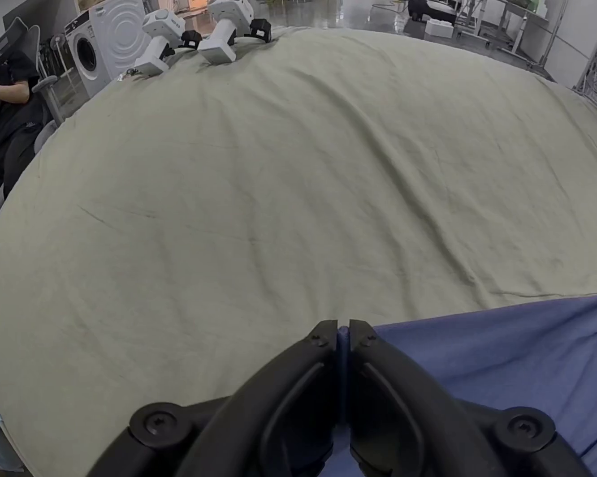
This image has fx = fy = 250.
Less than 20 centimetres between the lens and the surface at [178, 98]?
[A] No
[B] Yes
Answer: [A]
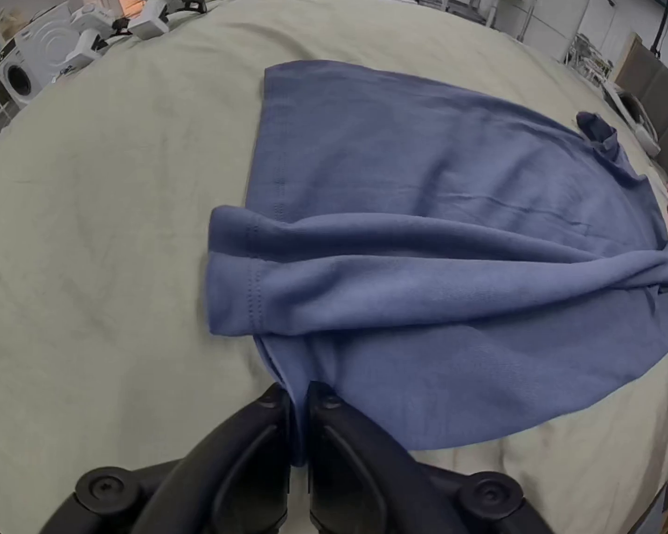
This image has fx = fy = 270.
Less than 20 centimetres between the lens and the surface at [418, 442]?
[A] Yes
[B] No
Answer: [A]
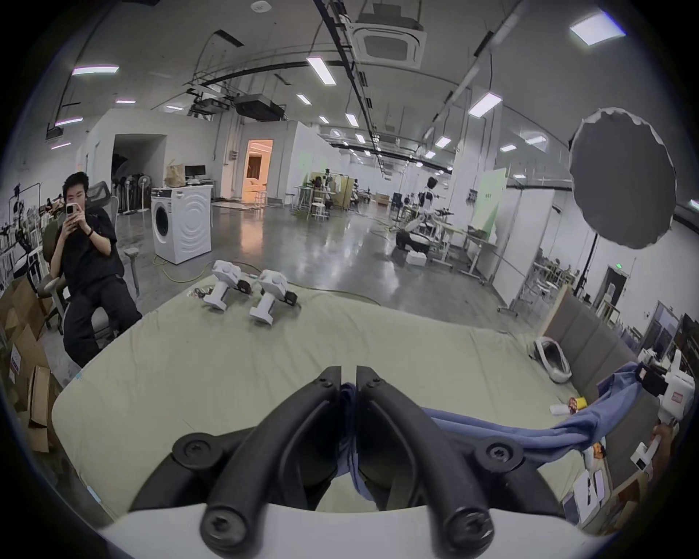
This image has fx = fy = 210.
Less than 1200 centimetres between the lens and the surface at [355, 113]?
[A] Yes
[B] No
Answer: [A]
